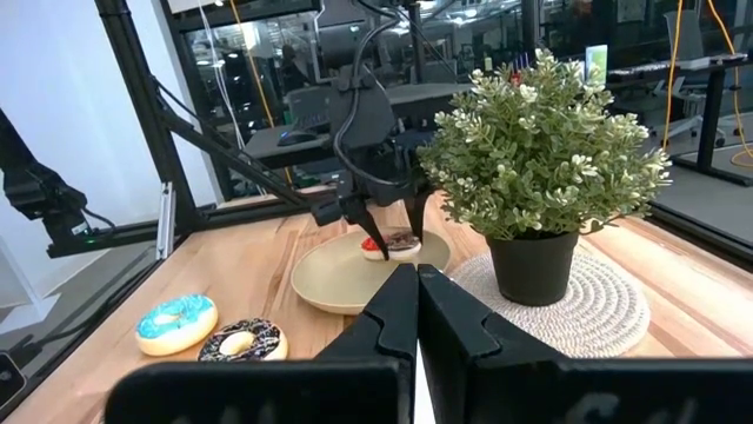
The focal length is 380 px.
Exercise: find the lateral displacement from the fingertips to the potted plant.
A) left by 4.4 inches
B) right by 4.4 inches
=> B)
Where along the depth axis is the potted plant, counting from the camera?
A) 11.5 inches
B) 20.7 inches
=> A)
